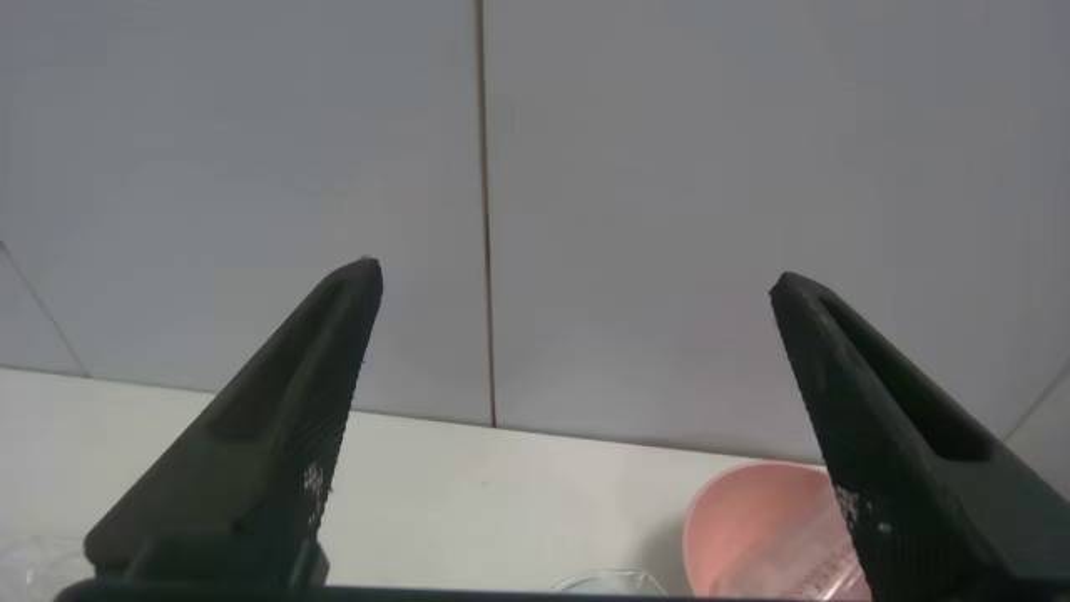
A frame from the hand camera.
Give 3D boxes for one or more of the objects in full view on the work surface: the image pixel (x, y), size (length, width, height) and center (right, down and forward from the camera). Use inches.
- pink bowl: [744, 507], [4.7, 1.6, 2.8], [5.4, 6.2, 14.5] in

